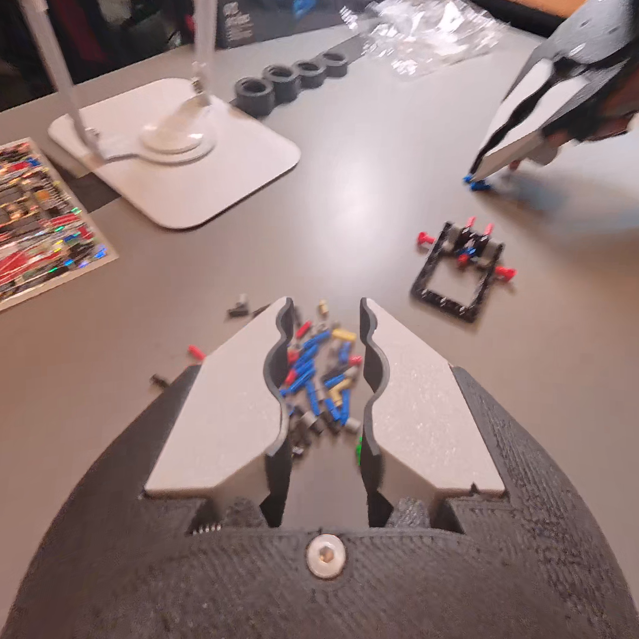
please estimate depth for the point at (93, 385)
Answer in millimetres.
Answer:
218 millimetres.
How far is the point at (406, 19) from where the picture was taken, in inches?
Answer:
20.2 inches.
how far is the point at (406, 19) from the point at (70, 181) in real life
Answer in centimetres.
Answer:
52.7 centimetres.
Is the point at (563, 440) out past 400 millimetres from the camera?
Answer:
No.
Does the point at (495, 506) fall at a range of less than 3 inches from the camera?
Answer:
Yes.
